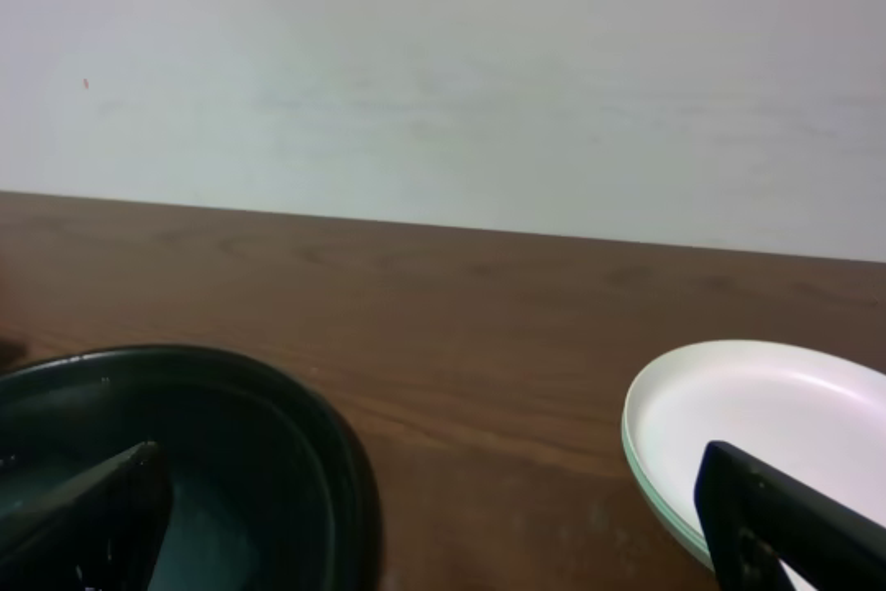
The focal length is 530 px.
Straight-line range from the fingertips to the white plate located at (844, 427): 33.2 centimetres.
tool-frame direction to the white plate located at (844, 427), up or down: Down.
